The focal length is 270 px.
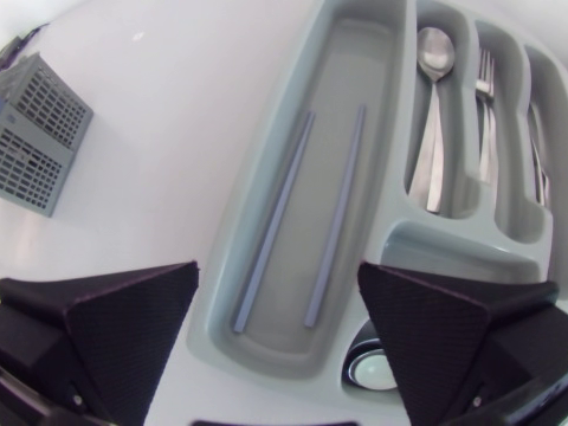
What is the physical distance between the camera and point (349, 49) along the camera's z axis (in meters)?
0.228

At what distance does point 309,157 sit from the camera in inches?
7.99

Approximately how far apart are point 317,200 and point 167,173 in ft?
0.425

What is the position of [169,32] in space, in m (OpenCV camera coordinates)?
(-0.155, -0.243, 0.281)

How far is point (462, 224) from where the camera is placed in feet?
0.432

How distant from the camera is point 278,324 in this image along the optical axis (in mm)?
171

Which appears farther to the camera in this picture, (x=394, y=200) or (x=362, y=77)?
(x=362, y=77)

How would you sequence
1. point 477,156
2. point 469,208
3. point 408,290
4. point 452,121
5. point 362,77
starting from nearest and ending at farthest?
point 408,290 → point 469,208 → point 477,156 → point 452,121 → point 362,77

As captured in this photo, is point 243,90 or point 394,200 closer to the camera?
point 394,200

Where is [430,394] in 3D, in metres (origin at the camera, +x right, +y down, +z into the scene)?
(0.040, 0.050, 0.053)

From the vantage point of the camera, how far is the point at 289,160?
20.1cm

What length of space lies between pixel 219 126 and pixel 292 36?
13.6 cm

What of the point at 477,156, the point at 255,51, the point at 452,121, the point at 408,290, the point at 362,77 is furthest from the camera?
the point at 255,51

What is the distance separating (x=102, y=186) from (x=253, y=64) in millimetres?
195

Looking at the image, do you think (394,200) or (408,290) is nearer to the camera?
(408,290)

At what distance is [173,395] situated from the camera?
16.3 centimetres

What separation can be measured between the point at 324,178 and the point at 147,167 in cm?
15.7

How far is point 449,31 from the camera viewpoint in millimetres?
189

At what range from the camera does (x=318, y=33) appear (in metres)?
0.199

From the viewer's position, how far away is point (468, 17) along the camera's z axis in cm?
16.5

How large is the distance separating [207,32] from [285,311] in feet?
1.040

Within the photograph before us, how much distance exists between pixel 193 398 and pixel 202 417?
1.8 centimetres

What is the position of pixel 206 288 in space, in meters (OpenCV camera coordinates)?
(-0.045, 0.044, 0.149)
